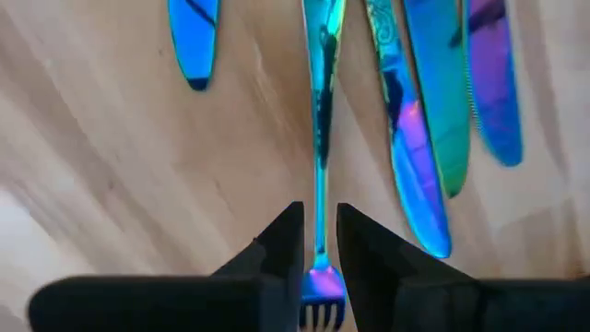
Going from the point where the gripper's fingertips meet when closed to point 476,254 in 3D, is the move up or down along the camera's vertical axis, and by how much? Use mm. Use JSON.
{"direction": "down", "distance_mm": 28}

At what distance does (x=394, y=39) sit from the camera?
0.376 feet

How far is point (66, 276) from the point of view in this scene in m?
0.153

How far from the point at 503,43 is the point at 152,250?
0.598 ft

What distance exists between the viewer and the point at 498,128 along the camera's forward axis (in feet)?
0.425

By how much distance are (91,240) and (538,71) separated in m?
0.217

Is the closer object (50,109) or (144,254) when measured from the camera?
(50,109)

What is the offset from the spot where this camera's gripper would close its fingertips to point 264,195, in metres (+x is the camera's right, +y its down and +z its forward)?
(-0.024, -0.004, 0.034)

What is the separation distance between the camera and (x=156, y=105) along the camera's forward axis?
12.7 centimetres

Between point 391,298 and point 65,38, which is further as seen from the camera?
point 65,38

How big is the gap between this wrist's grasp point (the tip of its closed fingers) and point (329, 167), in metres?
0.034

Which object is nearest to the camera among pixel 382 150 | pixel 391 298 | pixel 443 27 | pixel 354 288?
pixel 391 298

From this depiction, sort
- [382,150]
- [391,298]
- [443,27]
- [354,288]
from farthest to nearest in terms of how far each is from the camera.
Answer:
[382,150], [443,27], [354,288], [391,298]

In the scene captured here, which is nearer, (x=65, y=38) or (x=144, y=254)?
(x=65, y=38)

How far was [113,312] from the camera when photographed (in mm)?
35

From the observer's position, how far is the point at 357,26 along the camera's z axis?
0.118 metres

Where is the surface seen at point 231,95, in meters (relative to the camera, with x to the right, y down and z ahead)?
(-0.026, -0.029, 0.126)

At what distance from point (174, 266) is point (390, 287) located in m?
0.127

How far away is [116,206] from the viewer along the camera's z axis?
0.142 metres

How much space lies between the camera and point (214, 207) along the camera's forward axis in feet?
0.473

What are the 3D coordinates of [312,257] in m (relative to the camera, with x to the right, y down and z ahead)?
(0.010, 0.047, 0.152)

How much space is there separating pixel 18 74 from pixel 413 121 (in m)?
0.163

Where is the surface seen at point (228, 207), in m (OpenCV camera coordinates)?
(-0.031, 0.021, 0.145)

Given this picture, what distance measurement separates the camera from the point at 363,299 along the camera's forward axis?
0.255 ft

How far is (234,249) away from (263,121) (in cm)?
6.8

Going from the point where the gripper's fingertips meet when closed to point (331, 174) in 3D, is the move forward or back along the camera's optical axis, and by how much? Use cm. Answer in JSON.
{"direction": "forward", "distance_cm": 3.0}

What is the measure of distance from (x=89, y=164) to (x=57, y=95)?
31mm
